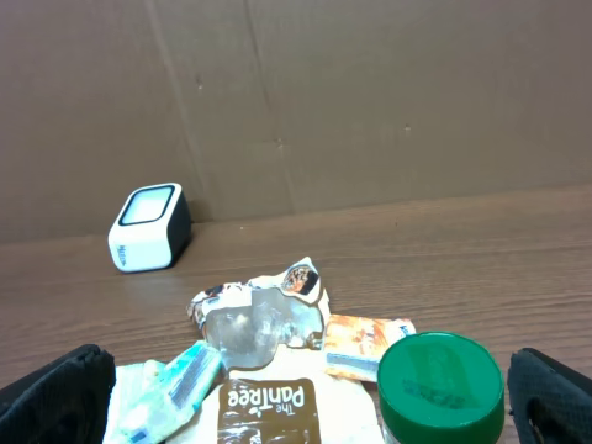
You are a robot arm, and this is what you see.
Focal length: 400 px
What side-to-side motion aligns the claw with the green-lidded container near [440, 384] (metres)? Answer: Estimate: 0.064m right.
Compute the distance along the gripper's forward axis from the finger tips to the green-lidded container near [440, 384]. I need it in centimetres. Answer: Still 8.3cm.
